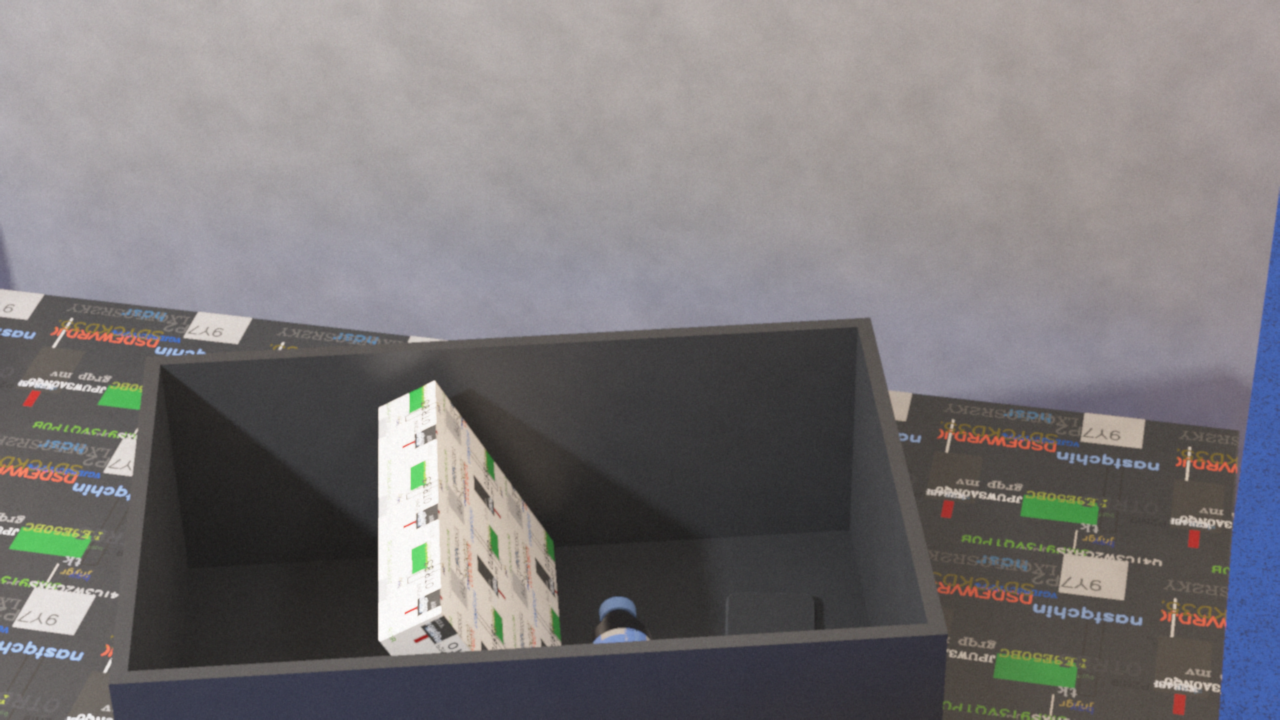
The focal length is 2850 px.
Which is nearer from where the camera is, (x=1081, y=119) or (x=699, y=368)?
(x=699, y=368)

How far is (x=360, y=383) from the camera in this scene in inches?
93.03

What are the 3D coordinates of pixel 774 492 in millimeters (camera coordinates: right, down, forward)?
(116, 114, 2463)

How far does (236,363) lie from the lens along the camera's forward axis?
234.2 centimetres

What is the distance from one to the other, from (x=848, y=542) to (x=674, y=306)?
0.41m

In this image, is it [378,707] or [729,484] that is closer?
[378,707]

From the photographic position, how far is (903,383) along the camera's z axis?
280.0cm

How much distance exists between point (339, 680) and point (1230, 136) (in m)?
1.01

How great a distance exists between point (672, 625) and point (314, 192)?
0.67m

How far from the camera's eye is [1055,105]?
2586mm

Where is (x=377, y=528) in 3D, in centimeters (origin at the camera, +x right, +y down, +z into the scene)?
(-22.6, 14.5, 245.4)

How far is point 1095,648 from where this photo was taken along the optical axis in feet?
7.77

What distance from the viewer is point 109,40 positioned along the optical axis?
276.4 cm

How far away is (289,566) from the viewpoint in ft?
8.08

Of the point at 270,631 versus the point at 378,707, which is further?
the point at 270,631

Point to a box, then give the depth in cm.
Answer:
(455, 540), 220.9 cm

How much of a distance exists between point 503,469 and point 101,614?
1.188 ft

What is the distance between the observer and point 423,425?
230.0 cm
